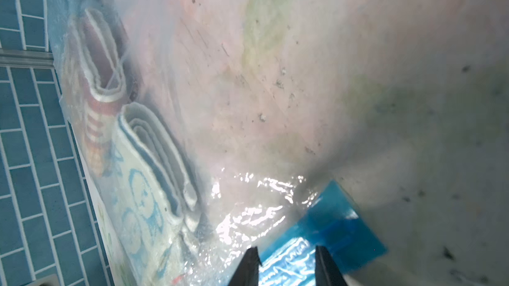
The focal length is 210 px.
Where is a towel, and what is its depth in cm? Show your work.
Location: (156, 206)
Edge pixels: (118, 116), (181, 274)
Size in pixels = √((181 - 118)² + (274 - 116)²) = 170 px
True size ≈ 14.4 cm
Distance = focal length · true size / size in pixels = 210 · 14.4 / 170 = 17.8 cm
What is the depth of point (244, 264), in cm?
8.2
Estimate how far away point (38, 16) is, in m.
0.505
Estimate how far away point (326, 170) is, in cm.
9.1
